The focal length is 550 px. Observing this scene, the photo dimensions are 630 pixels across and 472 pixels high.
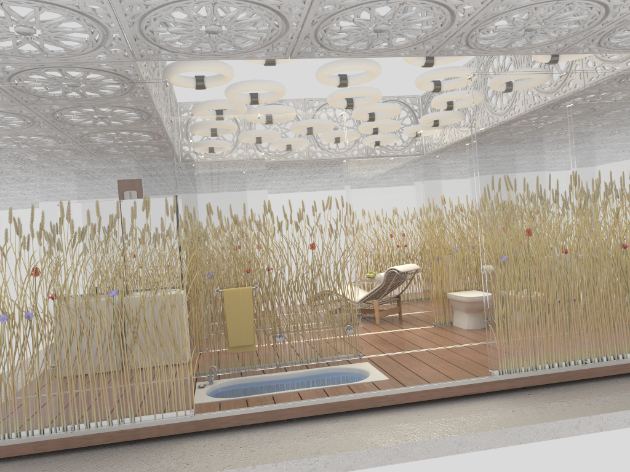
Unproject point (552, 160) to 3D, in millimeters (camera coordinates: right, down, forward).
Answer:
(2078, -664, 4767)

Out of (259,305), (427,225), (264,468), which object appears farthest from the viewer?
(427,225)

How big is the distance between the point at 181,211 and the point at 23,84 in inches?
72.5

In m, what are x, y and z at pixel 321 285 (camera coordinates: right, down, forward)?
(0.07, 0.51, 5.66)

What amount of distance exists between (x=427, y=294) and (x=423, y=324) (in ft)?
7.94

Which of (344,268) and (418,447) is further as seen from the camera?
(344,268)

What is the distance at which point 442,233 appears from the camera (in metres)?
7.23

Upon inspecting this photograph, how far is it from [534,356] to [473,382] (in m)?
0.59

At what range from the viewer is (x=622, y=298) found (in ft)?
16.0

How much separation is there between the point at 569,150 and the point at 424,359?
7.86ft

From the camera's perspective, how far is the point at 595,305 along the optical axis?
4.82 metres

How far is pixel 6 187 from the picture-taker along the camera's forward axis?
398 cm

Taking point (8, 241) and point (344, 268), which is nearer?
point (8, 241)

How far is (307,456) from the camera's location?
12.1ft

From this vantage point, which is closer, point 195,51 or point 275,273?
point 195,51

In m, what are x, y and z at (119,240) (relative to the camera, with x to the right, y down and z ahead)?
(-1.48, 0.03, 4.11)

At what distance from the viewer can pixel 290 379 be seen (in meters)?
5.26

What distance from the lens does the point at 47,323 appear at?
13.2ft

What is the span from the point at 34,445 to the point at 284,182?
3.16m

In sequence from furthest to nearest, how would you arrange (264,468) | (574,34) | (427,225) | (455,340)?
(427,225) → (455,340) → (574,34) → (264,468)

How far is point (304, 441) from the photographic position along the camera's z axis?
3.97 m

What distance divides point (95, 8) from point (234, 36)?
0.96 m

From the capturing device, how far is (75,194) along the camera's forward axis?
4.06 meters
